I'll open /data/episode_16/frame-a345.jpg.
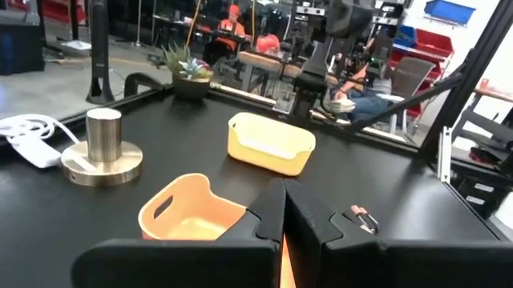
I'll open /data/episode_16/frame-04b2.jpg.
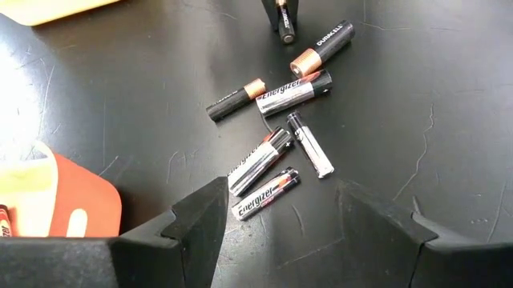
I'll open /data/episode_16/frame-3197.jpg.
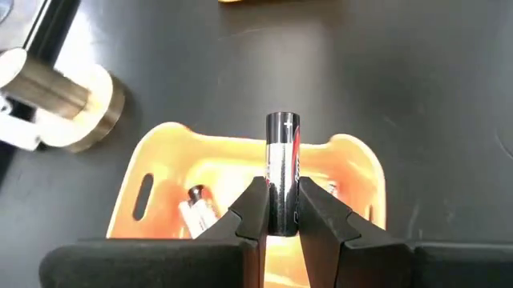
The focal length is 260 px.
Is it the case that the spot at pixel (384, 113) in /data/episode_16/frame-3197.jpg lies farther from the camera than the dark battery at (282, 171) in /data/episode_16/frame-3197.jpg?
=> Yes.
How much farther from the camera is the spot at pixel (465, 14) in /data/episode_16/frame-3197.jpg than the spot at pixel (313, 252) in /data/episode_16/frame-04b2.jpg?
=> 0.076 metres.
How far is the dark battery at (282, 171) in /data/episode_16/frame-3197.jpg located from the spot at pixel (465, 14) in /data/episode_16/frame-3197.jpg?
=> 0.237 metres.
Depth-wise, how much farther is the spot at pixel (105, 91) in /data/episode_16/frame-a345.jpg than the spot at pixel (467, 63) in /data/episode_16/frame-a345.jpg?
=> 1.934 metres.
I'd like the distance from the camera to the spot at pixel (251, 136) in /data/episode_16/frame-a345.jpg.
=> 0.569 metres.
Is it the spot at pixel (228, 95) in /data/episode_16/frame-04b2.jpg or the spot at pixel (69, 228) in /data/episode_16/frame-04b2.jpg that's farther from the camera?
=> The spot at pixel (228, 95) in /data/episode_16/frame-04b2.jpg.
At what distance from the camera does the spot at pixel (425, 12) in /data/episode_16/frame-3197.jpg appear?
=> 0.228 metres.
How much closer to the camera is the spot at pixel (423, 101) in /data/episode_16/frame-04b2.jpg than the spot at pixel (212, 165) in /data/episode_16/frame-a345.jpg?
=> 0.281 metres.
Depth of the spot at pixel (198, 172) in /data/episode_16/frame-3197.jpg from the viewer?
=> 0.226 metres.
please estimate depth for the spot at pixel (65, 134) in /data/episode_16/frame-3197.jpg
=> 0.273 metres.
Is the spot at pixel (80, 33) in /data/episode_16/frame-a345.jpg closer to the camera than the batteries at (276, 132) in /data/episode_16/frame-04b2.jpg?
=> No.
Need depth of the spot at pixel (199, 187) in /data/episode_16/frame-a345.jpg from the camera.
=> 0.293 metres.
